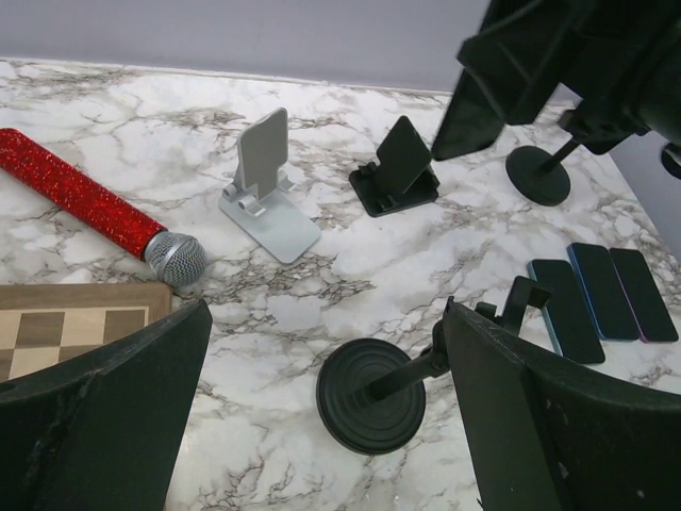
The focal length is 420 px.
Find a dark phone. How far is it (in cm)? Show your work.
Pixel: (655, 325)
Edges: (626, 249), (661, 340)
Apparent size = sqrt((661 - 626)^2 + (340 - 249)^2) = 97 px
Physical size: about 14.4 cm
Distance = focal length * physical size / apparent size = 420 * 14.4 / 97 = 62.4 cm
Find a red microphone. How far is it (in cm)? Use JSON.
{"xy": [176, 256], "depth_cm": 37.5}
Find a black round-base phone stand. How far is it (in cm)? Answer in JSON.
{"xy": [535, 170], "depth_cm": 65.5}
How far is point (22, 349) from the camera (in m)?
0.33
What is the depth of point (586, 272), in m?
0.59
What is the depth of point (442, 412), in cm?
43.5
